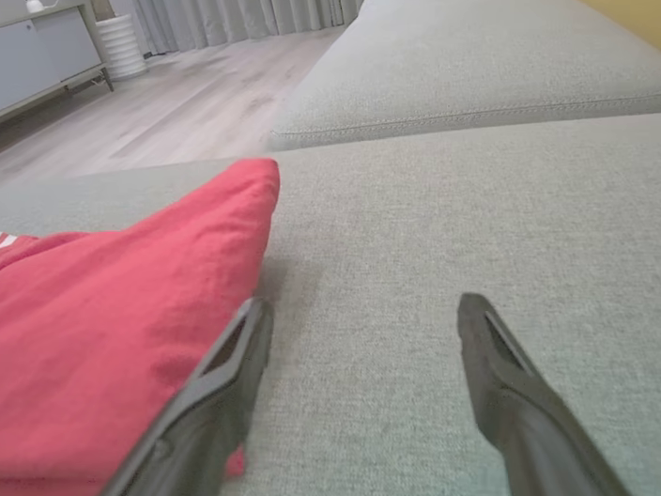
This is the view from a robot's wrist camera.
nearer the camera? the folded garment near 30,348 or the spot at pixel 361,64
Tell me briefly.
The folded garment near 30,348, by the look of it.
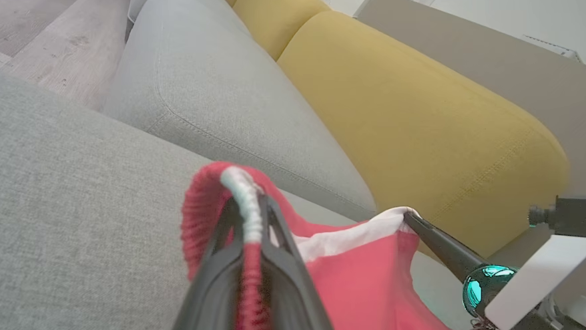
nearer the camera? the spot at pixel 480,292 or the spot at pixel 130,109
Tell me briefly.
The spot at pixel 480,292, by the look of it.
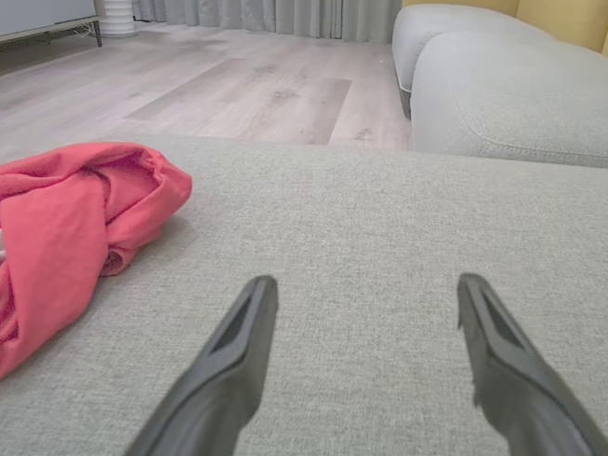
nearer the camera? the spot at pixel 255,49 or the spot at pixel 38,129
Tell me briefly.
The spot at pixel 38,129, by the look of it.
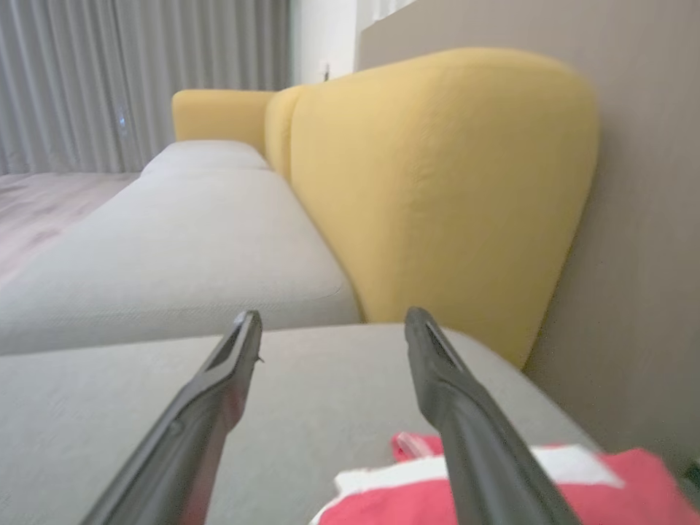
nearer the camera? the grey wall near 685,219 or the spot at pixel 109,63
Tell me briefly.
The grey wall near 685,219, by the look of it.
